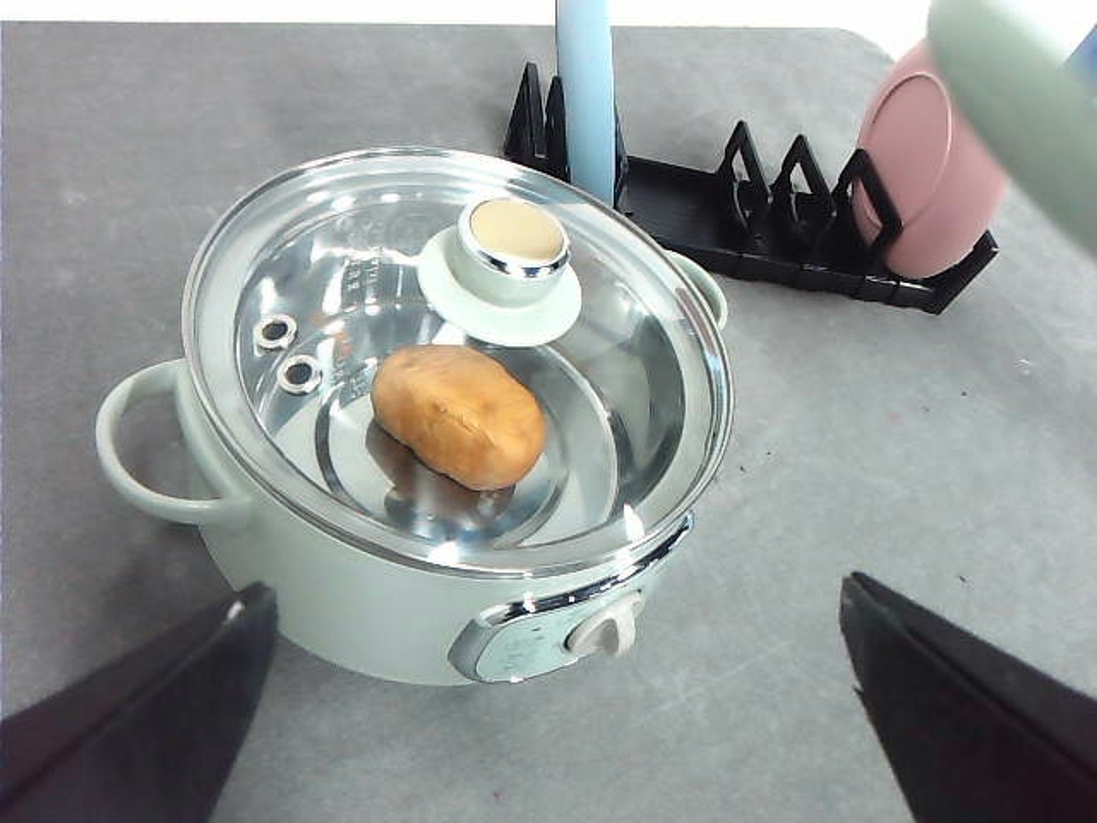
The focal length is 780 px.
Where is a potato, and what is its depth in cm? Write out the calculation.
Pixel: (448, 402)
Edges: (392, 354), (527, 470)
Size in pixels = √((527 - 392)² + (470 - 354)²) = 178 px
Physical size ≈ 9.0 cm
Depth = focal length · physical size / size in pixels = 780 · 9.0 / 178 = 39.4 cm
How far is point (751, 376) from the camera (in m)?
0.596
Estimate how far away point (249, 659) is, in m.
0.097
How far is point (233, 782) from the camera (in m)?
0.339
